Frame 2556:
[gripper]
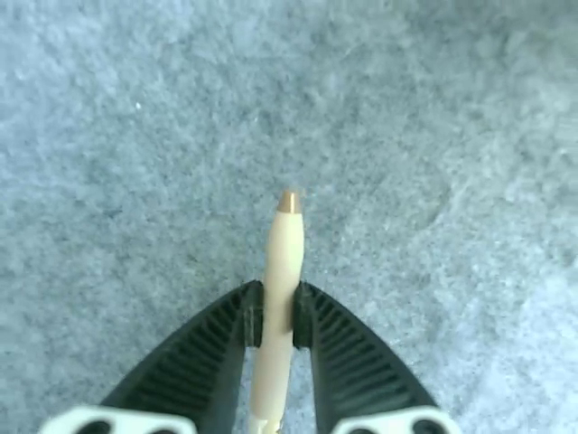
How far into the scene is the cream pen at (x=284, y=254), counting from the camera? 12.0 cm
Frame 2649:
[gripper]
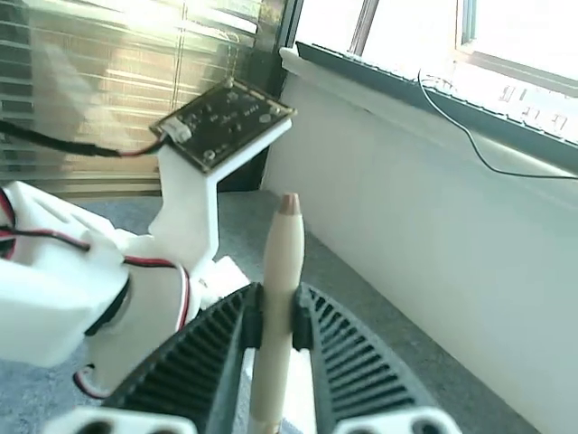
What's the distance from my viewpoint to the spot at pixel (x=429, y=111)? 46.8 cm
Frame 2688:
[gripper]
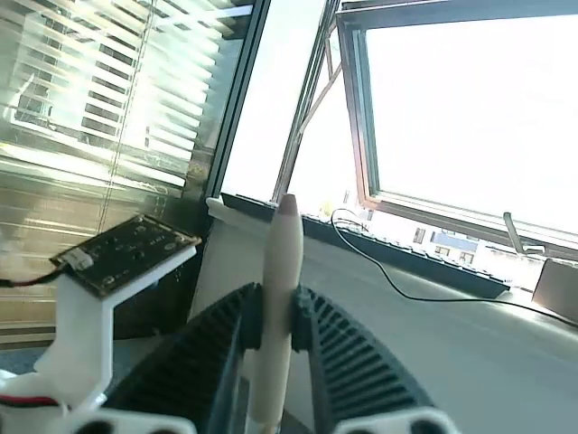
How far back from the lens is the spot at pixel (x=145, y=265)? 13.9 cm
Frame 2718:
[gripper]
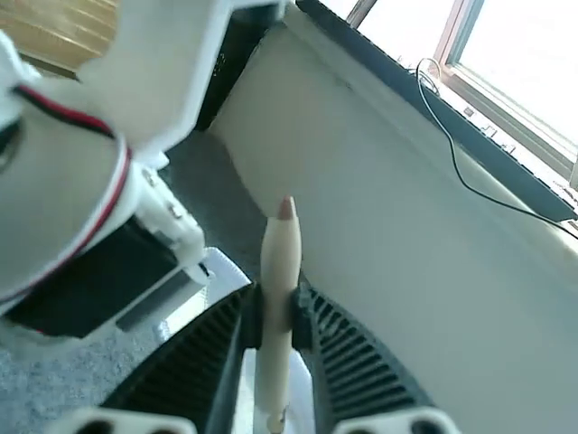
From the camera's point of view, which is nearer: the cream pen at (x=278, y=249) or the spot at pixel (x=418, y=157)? The cream pen at (x=278, y=249)
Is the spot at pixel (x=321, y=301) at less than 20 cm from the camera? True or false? True
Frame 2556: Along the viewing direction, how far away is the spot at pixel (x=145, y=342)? 13.9 cm
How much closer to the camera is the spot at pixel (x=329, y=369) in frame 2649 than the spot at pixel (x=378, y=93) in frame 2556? 3.4 cm
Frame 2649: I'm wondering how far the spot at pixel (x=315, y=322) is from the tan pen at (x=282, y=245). 2.4 cm
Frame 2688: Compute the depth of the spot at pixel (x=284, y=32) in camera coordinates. 79.3 cm
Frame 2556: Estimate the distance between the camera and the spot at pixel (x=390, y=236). 13.4 cm
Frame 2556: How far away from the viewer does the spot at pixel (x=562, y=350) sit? 14.4 cm
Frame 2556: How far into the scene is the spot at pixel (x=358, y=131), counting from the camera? 12.7 cm
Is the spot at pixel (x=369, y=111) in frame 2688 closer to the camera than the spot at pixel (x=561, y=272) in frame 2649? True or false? False
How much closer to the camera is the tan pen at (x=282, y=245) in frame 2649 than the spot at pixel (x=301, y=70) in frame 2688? 72.1 cm
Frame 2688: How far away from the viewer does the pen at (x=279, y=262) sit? 12.1 cm
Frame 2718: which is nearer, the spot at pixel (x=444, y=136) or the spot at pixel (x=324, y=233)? The spot at pixel (x=444, y=136)
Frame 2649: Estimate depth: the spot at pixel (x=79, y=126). 62.2 cm
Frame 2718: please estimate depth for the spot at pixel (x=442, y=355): 44.3 cm
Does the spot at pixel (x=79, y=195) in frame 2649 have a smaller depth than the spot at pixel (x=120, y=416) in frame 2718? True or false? False
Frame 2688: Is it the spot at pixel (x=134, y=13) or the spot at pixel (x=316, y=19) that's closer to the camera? The spot at pixel (x=134, y=13)
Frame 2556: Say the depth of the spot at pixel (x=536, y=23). 12.3 cm
